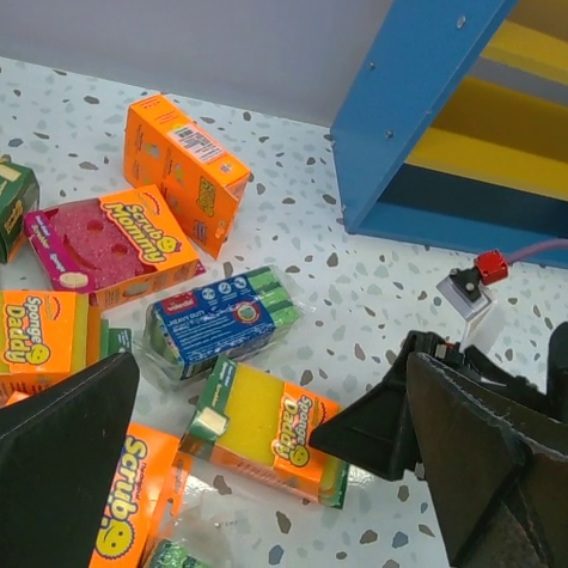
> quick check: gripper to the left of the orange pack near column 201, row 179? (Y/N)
N.
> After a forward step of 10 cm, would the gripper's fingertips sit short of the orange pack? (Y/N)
Y.
